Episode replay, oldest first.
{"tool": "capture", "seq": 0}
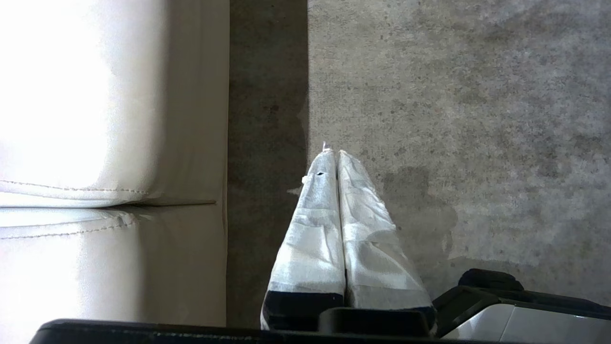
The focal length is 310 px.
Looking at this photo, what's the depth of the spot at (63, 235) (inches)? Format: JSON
{"estimate_in": 7.4}
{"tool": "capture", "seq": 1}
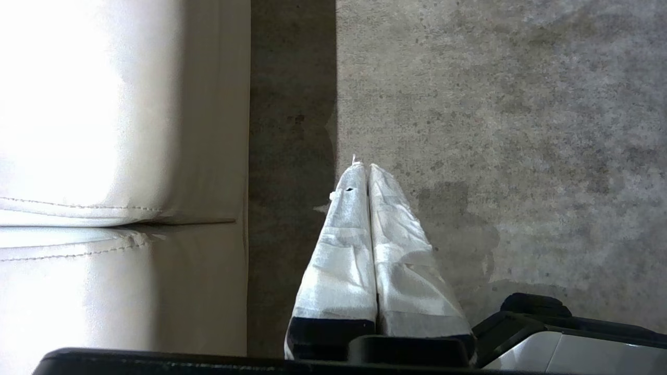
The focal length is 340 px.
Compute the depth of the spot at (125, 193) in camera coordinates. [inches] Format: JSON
{"estimate_in": 7.8}
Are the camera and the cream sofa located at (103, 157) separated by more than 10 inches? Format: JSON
{"estimate": false}
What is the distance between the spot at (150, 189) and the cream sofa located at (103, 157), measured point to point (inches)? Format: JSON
{"estimate_in": 1.2}
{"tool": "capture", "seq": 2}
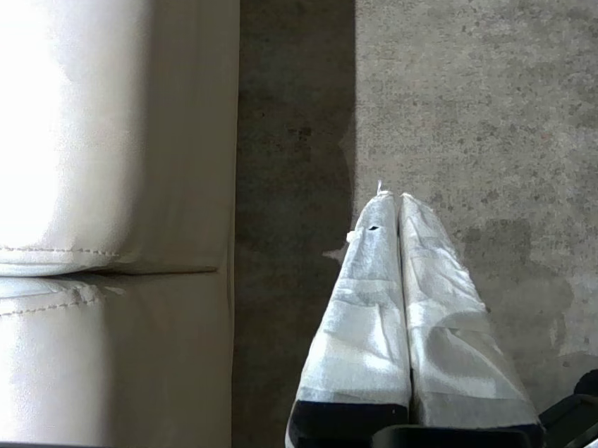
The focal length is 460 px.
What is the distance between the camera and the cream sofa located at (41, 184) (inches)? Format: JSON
{"estimate_in": 8.3}
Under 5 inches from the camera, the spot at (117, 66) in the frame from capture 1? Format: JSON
{"estimate": false}
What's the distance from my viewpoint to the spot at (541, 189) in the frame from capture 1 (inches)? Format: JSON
{"estimate_in": 24.2}
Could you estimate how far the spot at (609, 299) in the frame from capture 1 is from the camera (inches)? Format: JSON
{"estimate_in": 23.7}
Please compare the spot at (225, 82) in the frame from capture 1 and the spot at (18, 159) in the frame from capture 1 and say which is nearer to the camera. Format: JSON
{"estimate": "spot at (18, 159) in the frame from capture 1"}
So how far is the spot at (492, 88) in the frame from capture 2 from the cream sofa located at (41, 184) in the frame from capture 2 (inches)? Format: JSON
{"estimate_in": 22.6}
